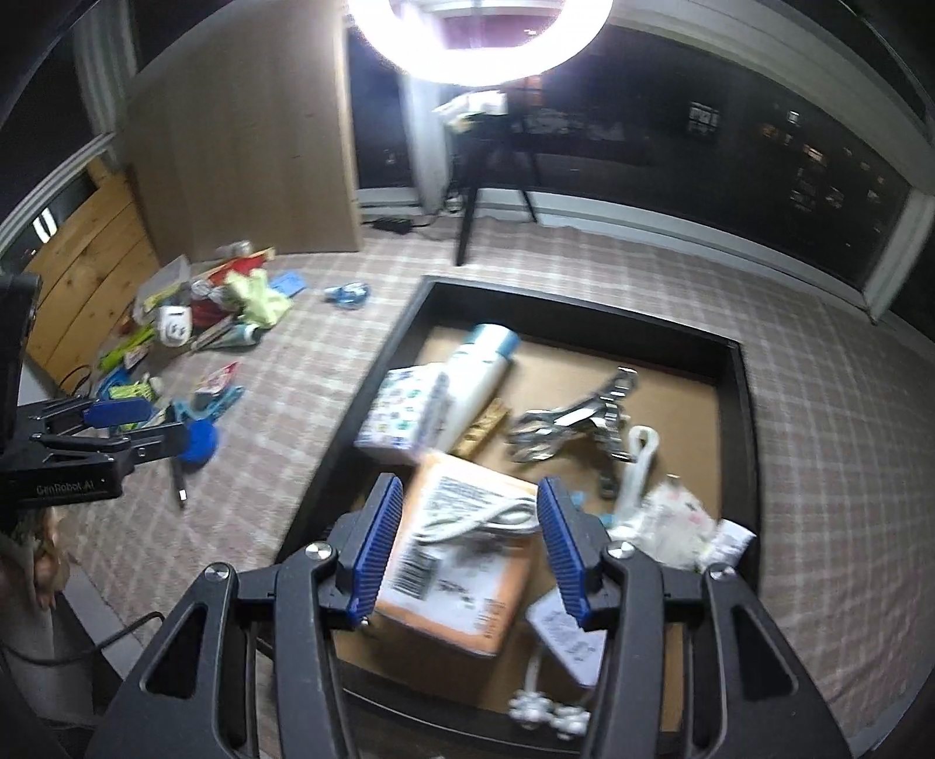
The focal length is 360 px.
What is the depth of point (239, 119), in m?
0.33
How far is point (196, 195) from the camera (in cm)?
42.1
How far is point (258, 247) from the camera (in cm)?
47.9
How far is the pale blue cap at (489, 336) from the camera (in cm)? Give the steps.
Physical size ~ 4.1 cm
Opposite edges: (473, 330), (516, 347)
Size in pixels = sqrt((516 - 473)**2 + (347 - 330)**2) = 46 px
Depth = focal length * physical size / size in pixels = 360 * 4.1 / 46 = 32.1 cm
